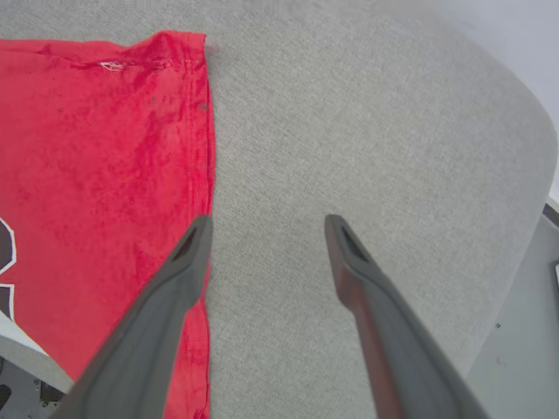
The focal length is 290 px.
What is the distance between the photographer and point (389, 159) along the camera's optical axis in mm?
272

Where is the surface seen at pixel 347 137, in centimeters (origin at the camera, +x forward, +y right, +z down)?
(26.3, 6.2, -6.6)

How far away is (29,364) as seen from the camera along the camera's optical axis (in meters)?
0.220

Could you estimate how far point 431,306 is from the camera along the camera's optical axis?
0.284 metres

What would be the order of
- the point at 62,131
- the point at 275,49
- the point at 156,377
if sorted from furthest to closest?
the point at 275,49 → the point at 62,131 → the point at 156,377

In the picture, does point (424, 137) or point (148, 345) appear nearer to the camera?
point (148, 345)

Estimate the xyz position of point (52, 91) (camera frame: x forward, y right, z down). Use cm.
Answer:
(20.9, -17.9, -9.3)

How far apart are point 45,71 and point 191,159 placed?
13.4 cm

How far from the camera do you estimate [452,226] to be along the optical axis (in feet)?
0.949

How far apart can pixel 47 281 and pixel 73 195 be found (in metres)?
0.068

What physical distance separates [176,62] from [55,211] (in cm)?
15.3

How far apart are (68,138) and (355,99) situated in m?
0.247

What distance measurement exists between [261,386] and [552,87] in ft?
2.040

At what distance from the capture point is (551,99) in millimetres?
481

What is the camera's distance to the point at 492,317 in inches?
12.31

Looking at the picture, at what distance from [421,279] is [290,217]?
142mm

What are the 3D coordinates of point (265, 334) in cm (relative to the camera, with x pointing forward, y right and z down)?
(24.8, -1.2, 10.8)

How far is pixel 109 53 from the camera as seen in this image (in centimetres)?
21.9

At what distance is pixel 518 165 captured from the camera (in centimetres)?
31.9

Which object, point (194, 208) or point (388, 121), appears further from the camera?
point (388, 121)

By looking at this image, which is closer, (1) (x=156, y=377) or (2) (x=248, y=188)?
(1) (x=156, y=377)

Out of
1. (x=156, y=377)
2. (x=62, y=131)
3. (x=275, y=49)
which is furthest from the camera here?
(x=275, y=49)

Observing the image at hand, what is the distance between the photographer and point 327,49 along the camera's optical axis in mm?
264
